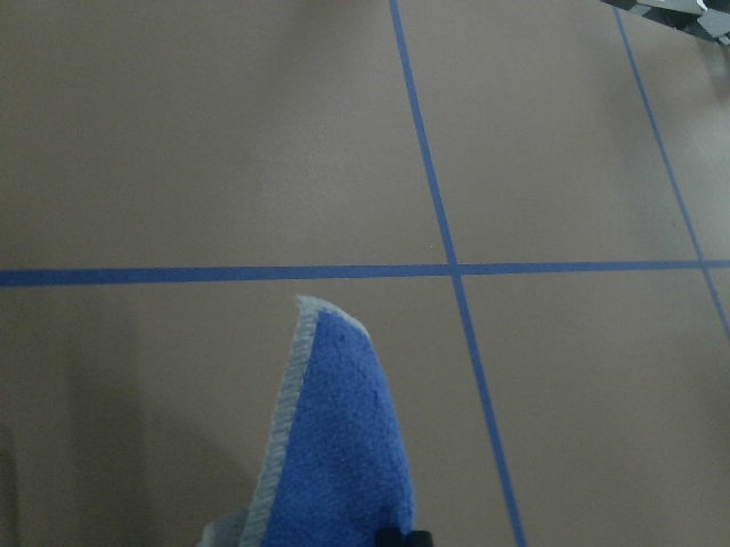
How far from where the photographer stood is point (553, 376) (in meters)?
0.485

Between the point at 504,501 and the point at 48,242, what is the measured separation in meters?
0.375

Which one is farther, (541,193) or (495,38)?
(495,38)

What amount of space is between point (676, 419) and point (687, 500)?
3.06 inches

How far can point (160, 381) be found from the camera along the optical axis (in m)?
0.330

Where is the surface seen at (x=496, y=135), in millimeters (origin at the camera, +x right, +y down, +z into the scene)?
(137, -148, 554)

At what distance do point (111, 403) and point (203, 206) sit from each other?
14.5 cm

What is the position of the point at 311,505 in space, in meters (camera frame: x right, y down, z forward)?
(-0.020, 0.083, 0.193)

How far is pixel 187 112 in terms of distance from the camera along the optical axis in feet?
1.297

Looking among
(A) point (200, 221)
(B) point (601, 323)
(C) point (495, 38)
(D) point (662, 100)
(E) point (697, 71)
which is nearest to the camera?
(A) point (200, 221)

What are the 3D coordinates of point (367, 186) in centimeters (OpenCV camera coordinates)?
(0.2, -7.7, 45.3)

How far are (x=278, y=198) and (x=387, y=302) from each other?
118 millimetres

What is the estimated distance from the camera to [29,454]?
287 millimetres

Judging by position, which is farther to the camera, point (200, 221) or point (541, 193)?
point (541, 193)

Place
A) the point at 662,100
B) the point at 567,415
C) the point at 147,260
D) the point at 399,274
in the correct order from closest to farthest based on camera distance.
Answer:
the point at 147,260, the point at 399,274, the point at 567,415, the point at 662,100

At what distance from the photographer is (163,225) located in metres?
0.361

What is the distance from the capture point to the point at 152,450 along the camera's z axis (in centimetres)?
31.5

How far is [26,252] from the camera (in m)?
0.317

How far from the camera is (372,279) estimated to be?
0.426 metres

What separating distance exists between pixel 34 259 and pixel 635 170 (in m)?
0.644

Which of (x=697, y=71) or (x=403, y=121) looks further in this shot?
(x=697, y=71)

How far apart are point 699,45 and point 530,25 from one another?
1.392ft

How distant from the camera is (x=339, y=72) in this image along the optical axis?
18.80 inches
